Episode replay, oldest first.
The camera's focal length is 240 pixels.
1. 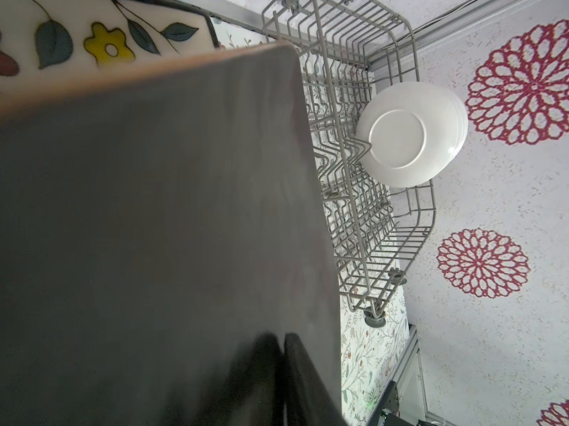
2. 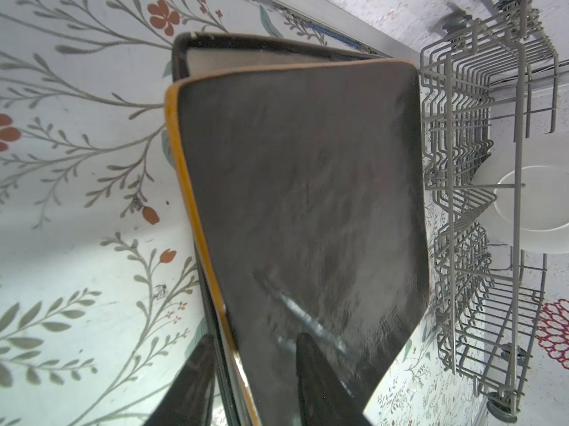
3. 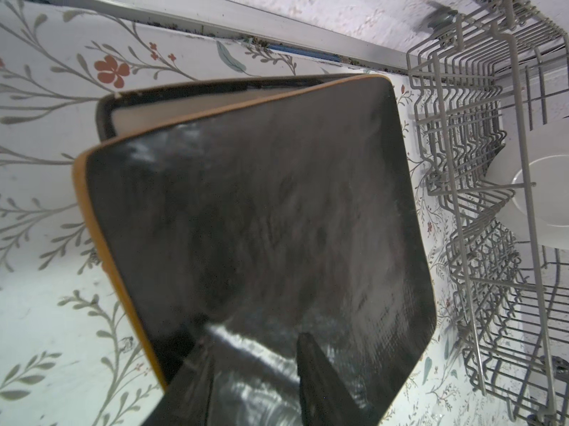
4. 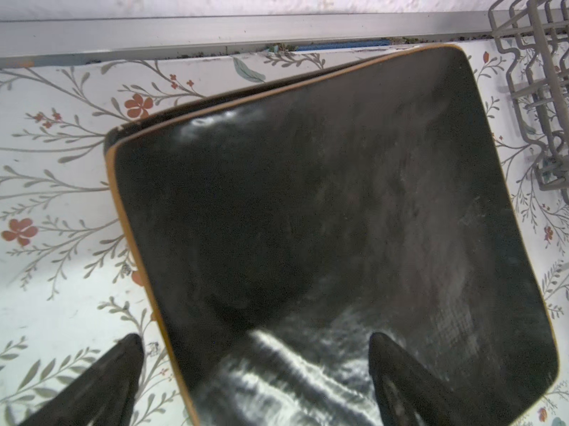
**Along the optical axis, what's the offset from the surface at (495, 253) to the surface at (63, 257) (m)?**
-0.030 metres.

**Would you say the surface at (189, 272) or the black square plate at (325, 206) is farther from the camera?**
The black square plate at (325, 206).

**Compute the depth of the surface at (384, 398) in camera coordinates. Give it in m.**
0.090 metres.

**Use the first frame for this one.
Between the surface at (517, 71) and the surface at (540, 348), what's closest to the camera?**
The surface at (517, 71).

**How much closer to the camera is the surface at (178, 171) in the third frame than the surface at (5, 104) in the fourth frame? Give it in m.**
0.032 metres.

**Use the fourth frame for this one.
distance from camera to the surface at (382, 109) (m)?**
0.131 metres.

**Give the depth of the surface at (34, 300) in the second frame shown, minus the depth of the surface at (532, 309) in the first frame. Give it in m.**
-0.531 metres.

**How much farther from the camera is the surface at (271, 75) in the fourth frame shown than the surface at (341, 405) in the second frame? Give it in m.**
0.111 metres.

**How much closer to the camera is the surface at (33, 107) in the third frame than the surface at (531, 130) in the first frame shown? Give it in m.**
0.455 metres.

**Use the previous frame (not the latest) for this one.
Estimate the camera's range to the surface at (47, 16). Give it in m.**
0.104 metres.

